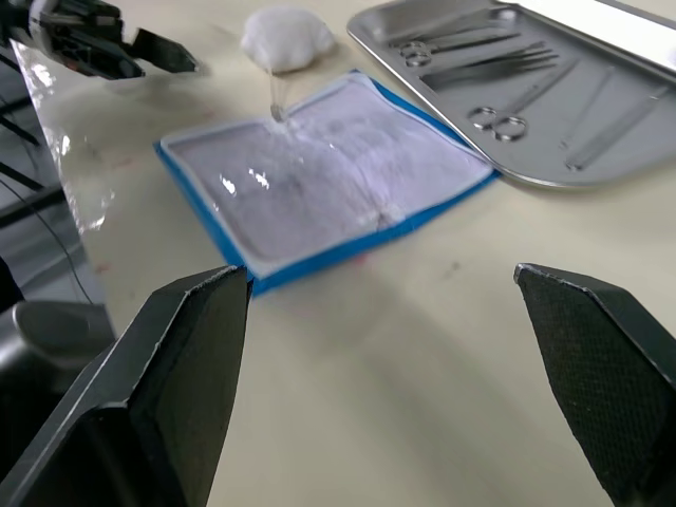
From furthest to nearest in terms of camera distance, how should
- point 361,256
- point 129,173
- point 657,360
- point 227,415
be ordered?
point 129,173 → point 361,256 → point 227,415 → point 657,360

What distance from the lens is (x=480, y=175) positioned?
0.253 metres

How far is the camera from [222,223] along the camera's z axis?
0.789 feet

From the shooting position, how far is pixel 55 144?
33.5 centimetres

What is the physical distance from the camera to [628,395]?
2.47 inches

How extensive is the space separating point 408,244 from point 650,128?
0.633ft

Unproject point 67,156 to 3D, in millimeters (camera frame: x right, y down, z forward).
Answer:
(-215, -73, 319)

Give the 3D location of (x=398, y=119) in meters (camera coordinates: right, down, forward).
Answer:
(0.043, -0.094, 0.297)

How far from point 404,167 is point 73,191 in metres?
0.232

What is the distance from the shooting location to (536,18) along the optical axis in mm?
408

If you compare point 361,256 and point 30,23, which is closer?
point 361,256

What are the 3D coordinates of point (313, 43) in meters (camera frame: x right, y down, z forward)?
(-0.025, -0.197, 0.389)

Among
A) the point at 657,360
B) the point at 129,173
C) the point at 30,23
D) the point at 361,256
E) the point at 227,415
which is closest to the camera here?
the point at 657,360

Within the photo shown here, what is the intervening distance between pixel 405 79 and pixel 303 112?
0.298 ft

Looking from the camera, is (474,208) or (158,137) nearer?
(474,208)

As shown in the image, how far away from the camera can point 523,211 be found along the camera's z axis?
0.759ft

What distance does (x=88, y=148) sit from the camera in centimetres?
32.3

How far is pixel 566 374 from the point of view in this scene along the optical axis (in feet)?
0.261

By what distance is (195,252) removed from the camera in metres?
0.234

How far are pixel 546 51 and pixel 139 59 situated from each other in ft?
1.295

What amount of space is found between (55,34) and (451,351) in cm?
44.0

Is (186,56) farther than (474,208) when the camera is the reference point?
Yes
